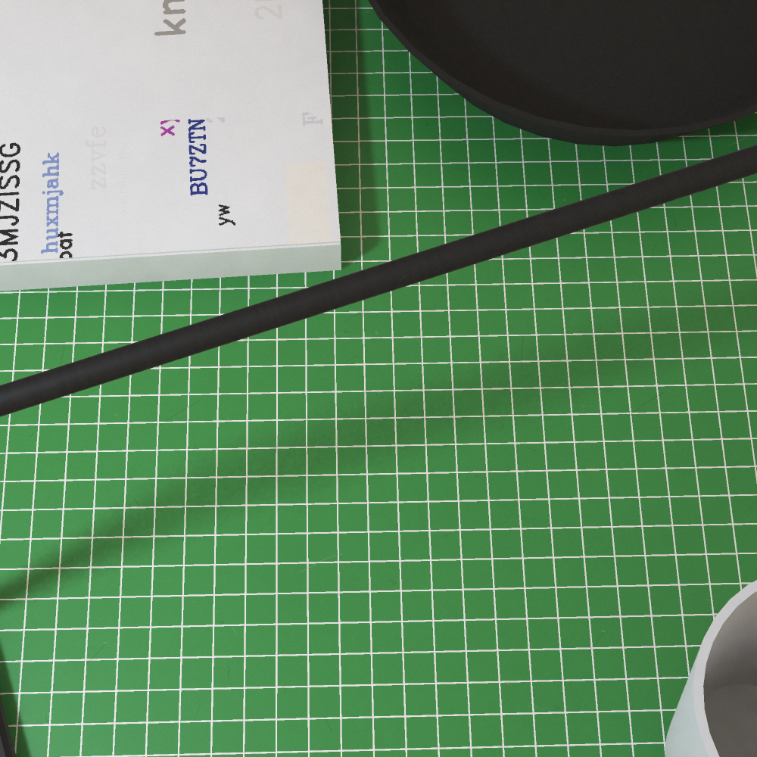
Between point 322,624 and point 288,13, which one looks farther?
point 288,13

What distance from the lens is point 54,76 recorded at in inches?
24.41

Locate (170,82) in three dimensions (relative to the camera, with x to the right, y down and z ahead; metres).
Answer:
(-0.089, -0.127, 0.620)

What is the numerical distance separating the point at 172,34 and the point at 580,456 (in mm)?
253

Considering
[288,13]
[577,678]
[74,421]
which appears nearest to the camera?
[577,678]

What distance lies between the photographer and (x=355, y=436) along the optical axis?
1.908 ft

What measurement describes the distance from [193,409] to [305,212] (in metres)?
0.093

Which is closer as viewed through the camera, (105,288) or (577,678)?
(577,678)

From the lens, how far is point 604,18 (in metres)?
0.660

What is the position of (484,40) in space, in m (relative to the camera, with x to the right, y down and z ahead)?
(0.048, -0.153, 0.654)

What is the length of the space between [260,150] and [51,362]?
124mm

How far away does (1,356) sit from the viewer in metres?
0.593

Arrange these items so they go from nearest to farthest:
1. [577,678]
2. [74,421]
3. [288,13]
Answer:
[577,678] → [74,421] → [288,13]

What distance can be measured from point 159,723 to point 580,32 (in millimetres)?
354

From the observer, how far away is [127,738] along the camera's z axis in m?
0.533

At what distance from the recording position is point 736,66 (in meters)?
0.650

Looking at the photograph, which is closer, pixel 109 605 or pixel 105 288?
pixel 109 605

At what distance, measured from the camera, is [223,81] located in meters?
0.620

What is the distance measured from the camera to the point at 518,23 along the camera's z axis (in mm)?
658

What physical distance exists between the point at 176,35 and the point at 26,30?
6.5cm

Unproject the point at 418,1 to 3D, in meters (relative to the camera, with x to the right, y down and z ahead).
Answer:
(0.018, -0.172, 0.662)

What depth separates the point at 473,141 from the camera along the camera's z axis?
637mm
